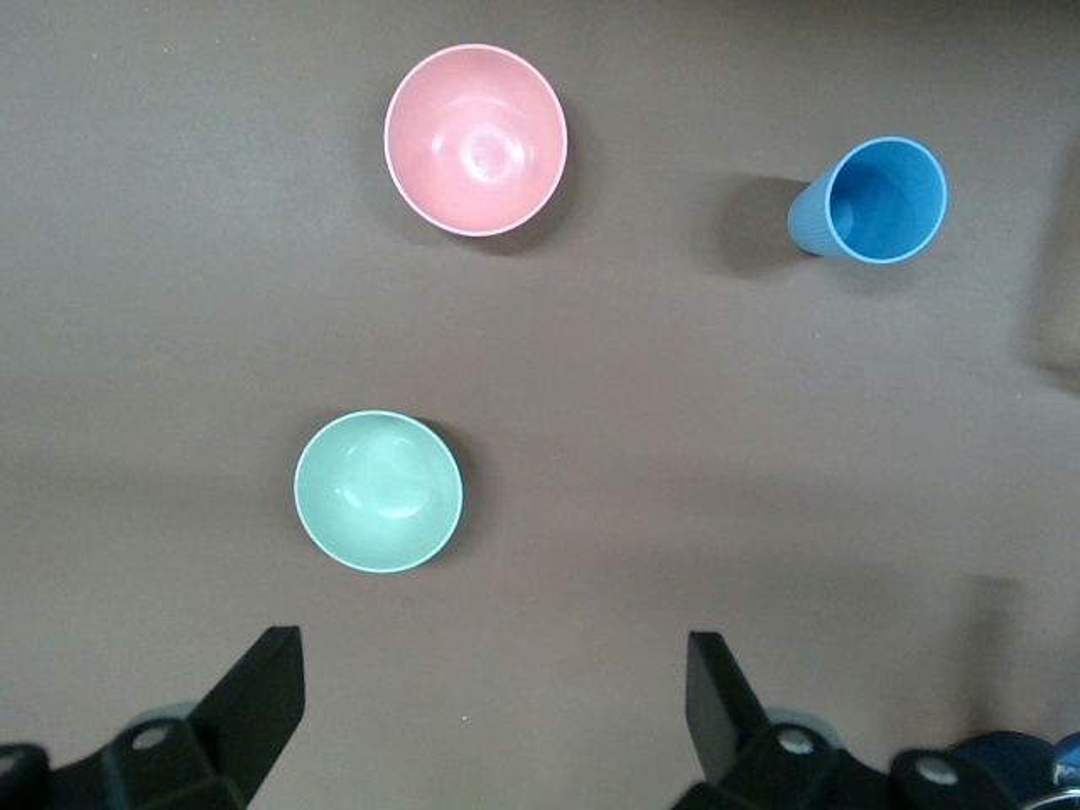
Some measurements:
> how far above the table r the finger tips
405 millimetres
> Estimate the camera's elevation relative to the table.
558 millimetres
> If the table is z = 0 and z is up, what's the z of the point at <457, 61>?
41 millimetres
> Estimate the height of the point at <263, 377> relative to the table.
0 millimetres
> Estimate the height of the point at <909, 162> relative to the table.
87 millimetres
